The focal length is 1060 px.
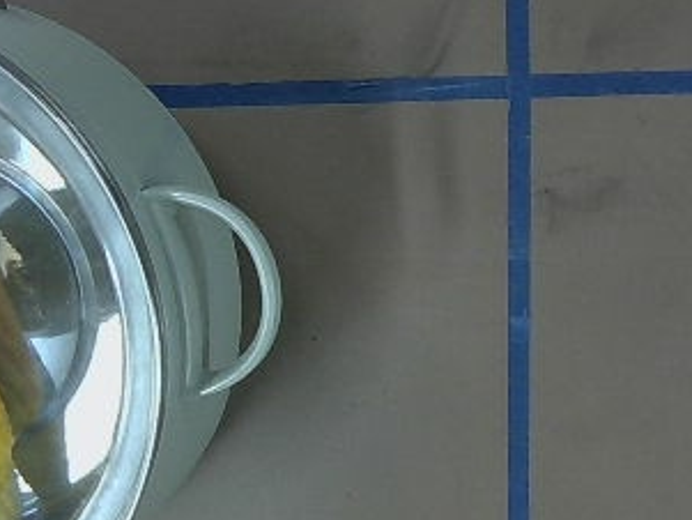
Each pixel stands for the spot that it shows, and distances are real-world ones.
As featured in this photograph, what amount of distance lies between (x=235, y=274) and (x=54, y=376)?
78mm

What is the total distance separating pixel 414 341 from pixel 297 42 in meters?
0.14

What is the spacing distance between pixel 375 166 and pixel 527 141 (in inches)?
2.63

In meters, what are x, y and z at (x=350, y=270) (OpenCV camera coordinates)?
(0.002, 0.005, 0.473)

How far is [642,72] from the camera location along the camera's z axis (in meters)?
0.45

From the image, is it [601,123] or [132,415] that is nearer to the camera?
[132,415]

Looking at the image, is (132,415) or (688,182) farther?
(688,182)

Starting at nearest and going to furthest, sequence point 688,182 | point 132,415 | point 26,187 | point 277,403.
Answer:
point 132,415 → point 26,187 → point 688,182 → point 277,403

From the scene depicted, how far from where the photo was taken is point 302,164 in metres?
0.47

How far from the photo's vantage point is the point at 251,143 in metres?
0.47

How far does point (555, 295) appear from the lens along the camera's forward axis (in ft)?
1.53

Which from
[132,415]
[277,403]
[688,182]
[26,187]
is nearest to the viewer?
[132,415]

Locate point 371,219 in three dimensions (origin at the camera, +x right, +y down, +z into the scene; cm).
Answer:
(1.1, -1.8, 46.9)

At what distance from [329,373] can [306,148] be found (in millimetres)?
102

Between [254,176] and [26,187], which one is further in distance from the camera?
[254,176]

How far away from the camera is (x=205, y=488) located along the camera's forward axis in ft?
1.62

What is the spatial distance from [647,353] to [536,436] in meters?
0.06

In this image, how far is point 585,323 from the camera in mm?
465

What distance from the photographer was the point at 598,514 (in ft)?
1.57

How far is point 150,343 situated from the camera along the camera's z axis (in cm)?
35.1

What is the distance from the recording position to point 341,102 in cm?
46.2

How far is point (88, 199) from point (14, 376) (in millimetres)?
91

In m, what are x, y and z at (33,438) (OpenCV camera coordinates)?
(-0.114, 0.065, 0.394)
